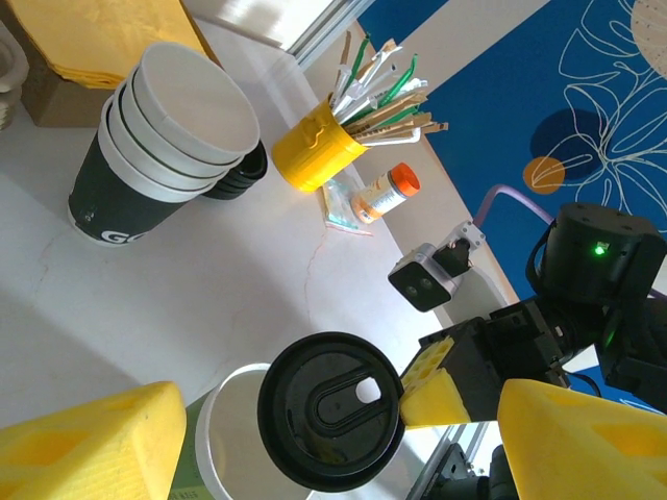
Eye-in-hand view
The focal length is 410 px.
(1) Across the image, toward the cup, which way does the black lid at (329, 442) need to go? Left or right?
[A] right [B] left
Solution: [B]
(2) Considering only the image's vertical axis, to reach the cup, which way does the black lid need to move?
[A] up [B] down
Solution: [A]
